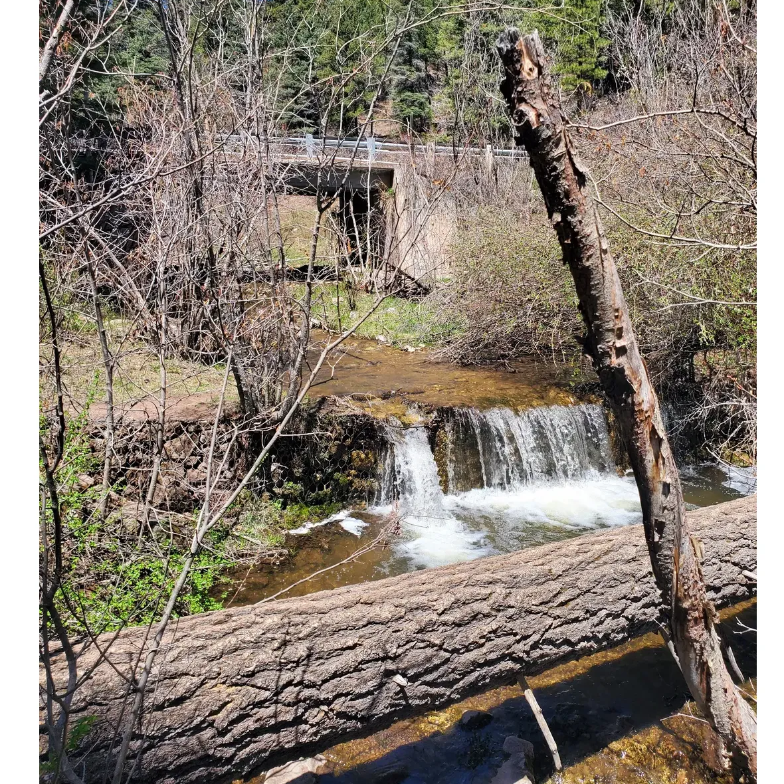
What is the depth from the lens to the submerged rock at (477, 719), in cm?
343.9
